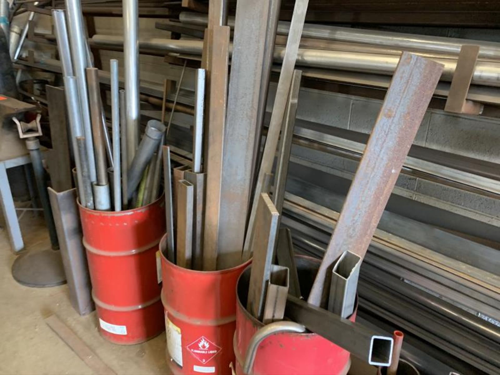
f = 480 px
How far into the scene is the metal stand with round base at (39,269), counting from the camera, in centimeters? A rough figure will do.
About 280 cm from the camera.
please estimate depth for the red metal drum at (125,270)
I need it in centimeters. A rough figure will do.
About 217 cm.
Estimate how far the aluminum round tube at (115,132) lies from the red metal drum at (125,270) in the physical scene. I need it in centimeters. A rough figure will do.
Just about 62 cm.
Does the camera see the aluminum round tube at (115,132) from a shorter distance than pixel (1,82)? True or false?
True
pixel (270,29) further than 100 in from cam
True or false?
False
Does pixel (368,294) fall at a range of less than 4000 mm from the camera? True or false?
True
